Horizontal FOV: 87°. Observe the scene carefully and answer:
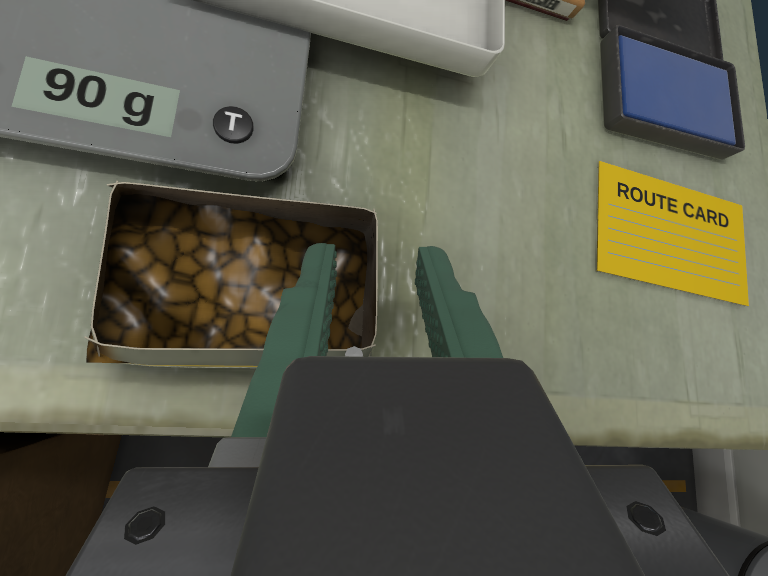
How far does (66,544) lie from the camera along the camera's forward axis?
63.9 cm

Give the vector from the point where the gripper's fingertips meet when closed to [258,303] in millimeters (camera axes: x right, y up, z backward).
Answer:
(-52, -17, -12)

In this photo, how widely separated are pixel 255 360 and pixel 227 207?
0.071 meters

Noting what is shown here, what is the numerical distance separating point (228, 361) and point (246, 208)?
0.226 ft

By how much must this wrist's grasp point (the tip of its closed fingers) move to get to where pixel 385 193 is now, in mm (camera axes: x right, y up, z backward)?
(4, 42, -59)

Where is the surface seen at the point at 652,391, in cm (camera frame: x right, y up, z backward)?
(16.6, -6.4, -25.2)

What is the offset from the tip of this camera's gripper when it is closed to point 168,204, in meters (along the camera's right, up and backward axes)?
(-0.087, 0.025, -0.004)

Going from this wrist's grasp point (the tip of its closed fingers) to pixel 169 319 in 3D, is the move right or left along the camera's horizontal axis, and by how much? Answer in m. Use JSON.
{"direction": "left", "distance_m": 0.082}

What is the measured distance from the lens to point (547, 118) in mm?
269

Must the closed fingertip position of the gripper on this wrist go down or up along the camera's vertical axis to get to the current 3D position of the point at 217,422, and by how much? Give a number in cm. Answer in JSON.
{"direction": "down", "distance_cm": 7.1}

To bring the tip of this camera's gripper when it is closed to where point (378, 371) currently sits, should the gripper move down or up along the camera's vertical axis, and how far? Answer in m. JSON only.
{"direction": "down", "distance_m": 0.020}

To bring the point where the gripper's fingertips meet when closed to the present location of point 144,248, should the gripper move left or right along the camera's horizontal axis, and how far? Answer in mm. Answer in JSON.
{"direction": "left", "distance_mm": 91}

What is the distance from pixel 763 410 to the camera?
274mm

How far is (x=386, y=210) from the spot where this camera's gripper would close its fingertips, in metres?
0.066

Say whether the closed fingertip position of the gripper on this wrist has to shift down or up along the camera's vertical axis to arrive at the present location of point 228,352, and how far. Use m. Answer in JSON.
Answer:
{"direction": "down", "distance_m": 0.033}

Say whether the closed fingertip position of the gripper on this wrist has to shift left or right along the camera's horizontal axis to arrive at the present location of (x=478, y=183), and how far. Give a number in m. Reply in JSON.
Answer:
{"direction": "right", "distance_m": 0.060}

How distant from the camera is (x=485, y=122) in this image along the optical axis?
254 millimetres

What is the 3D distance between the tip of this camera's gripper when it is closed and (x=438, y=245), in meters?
0.072

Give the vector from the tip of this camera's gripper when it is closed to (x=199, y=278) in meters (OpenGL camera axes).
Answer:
(-0.075, -0.006, -0.005)

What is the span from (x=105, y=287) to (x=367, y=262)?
11.2 cm
